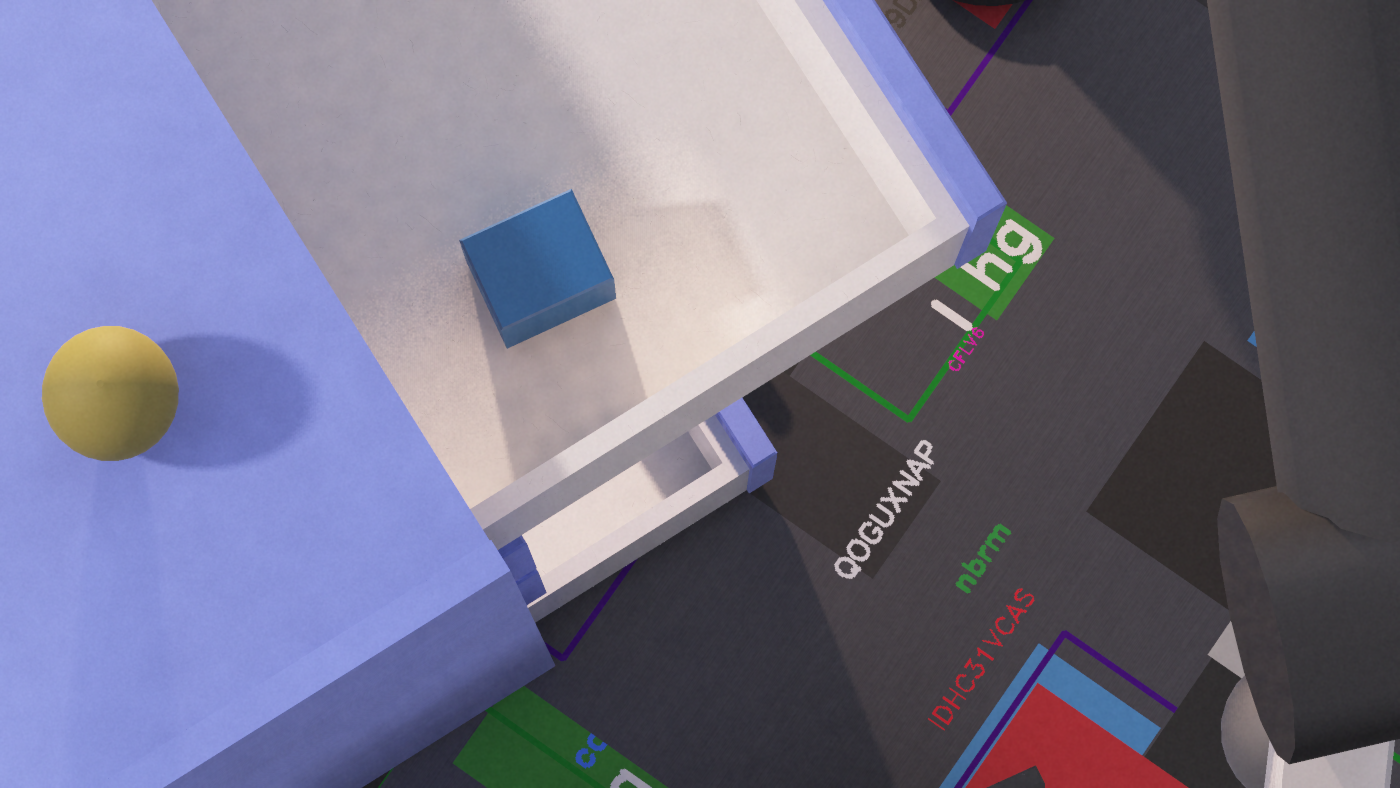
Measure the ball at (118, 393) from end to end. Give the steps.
Actual size ≈ 4.2 cm
Edges: (42, 393), (178, 393)
Apparent size = 178 − 42 = 136 px
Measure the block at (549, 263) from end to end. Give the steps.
Actual size ≈ 4.2 cm
Edges: (482, 294), (596, 242)
Apparent size = √((596 − 482)² + (294 − 242)²) = 125 px
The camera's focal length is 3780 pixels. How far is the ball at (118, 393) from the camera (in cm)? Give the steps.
Depth = focal length × actual size ÷ apparent size = 3780 × 4.2 ÷ 136 = 116.7 cm
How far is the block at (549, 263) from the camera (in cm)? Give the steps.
Depth = focal length × actual size ÷ apparent size = 3780 × 4.2 ÷ 125 = 127.0 cm
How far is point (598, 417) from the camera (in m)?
1.319
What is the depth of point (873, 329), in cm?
166.0
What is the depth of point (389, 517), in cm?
121.2
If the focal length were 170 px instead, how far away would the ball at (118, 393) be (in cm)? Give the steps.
Depth = focal length × actual size ÷ apparent size = 170 × 4.2 ÷ 136 = 5.2 cm
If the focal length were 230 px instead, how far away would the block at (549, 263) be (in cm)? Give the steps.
Depth = focal length × actual size ÷ apparent size = 230 × 4.2 ÷ 125 = 7.7 cm
